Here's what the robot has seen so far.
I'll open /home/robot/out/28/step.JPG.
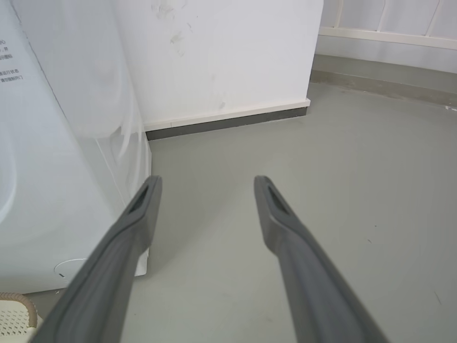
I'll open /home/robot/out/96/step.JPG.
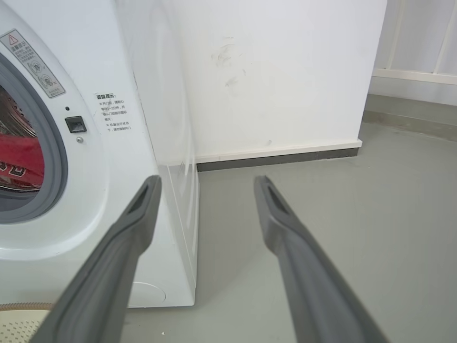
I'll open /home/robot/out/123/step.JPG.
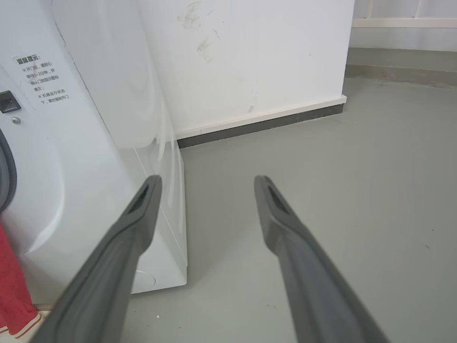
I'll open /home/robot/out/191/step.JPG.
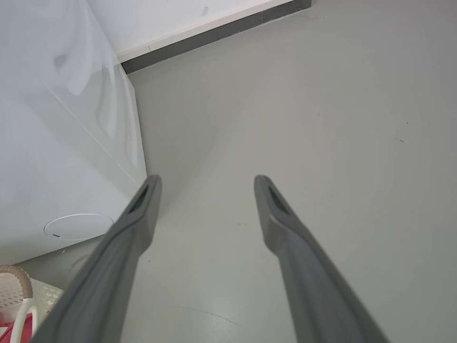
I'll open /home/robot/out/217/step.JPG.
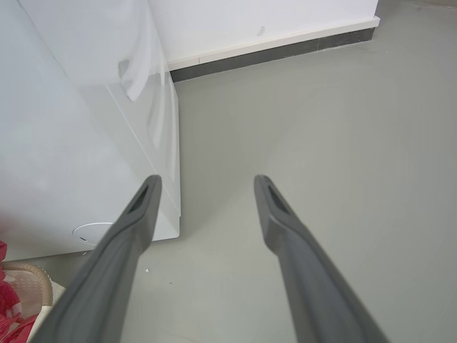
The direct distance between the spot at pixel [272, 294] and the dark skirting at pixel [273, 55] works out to 29 in.
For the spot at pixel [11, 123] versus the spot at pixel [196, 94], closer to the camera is the spot at pixel [11, 123].
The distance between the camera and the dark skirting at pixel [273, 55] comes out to 32 in.
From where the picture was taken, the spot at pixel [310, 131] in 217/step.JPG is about 25 in away.
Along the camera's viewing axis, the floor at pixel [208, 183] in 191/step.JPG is 21 in out.
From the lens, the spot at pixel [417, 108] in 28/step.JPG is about 44 in away.
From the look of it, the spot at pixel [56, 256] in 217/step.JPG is 19 in from the camera.
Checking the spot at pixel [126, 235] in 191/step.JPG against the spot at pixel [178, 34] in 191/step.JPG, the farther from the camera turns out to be the spot at pixel [178, 34] in 191/step.JPG.
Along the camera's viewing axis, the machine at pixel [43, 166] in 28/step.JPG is 11 in out.
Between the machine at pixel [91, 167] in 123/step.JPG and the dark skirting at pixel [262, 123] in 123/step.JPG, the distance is 31 in.
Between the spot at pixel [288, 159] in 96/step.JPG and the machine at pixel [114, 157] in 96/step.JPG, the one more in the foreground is the machine at pixel [114, 157] in 96/step.JPG.
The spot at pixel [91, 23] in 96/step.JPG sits 9 in from the camera.
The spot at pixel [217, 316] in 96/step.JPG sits 22 in from the camera.
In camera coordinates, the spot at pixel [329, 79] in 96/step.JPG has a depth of 35 in.
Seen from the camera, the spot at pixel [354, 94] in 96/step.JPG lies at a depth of 36 in.
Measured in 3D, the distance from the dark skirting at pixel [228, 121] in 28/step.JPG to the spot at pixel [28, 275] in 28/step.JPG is 32 in.
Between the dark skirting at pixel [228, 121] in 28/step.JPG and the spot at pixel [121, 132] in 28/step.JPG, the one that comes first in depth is the spot at pixel [121, 132] in 28/step.JPG.
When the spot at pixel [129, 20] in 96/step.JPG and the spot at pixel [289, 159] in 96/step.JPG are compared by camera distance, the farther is the spot at pixel [289, 159] in 96/step.JPG.
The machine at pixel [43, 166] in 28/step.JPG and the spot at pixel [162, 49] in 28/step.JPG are 25 in apart.
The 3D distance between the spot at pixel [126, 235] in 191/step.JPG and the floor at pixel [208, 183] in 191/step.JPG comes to 18 in.
